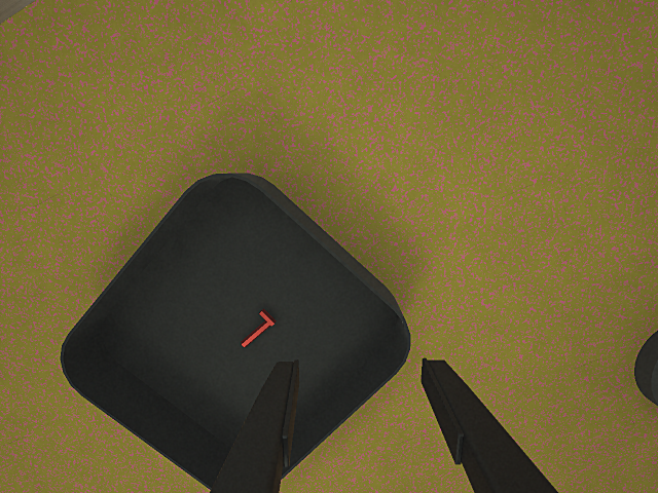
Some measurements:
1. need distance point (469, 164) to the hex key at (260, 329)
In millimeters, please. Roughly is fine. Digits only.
221
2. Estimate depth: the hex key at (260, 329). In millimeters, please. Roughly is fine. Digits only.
300
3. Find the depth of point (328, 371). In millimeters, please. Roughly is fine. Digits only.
314
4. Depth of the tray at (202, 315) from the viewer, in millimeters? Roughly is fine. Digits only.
304
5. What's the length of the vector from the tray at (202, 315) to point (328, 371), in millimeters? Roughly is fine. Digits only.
124
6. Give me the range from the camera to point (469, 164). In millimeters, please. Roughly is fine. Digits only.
276
